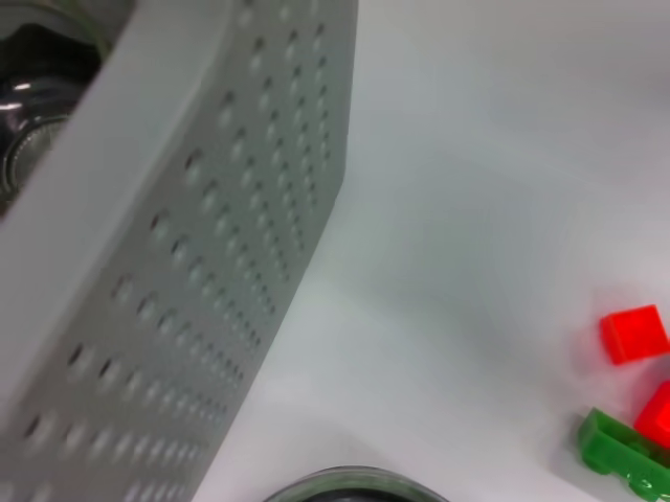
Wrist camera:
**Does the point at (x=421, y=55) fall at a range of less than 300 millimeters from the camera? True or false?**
true

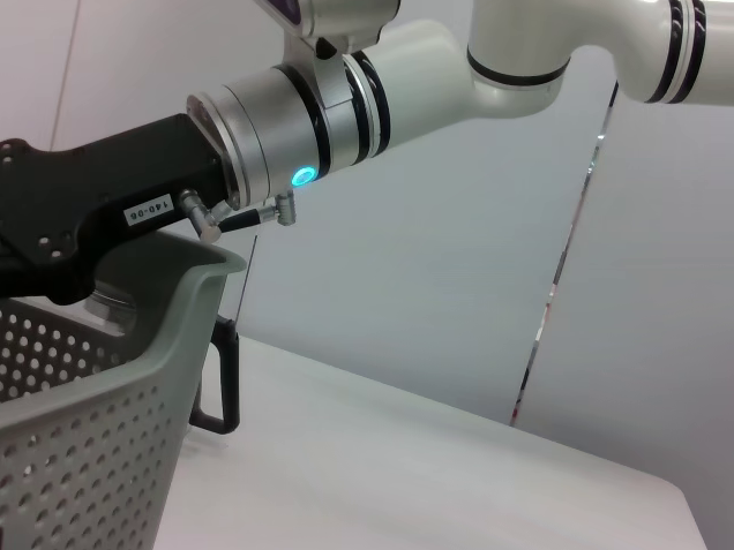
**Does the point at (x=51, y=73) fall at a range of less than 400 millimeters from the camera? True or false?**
false

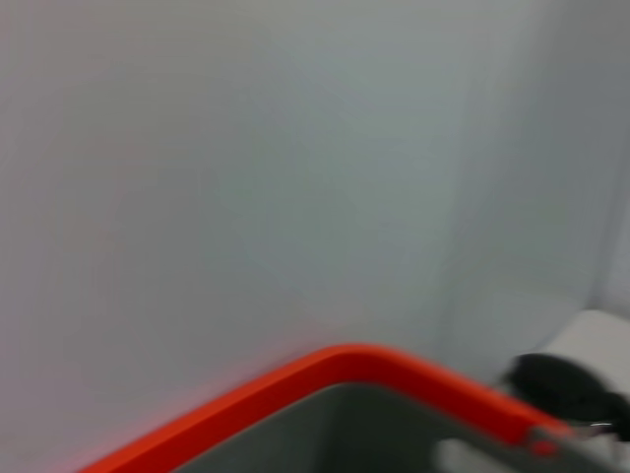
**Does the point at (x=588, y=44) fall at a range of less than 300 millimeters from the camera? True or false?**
false

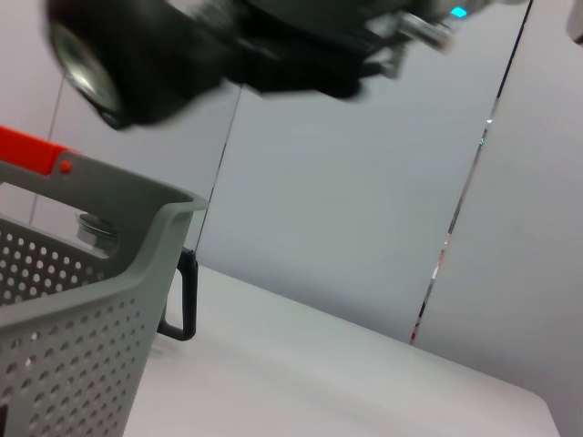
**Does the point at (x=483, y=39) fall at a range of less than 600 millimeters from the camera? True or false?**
false

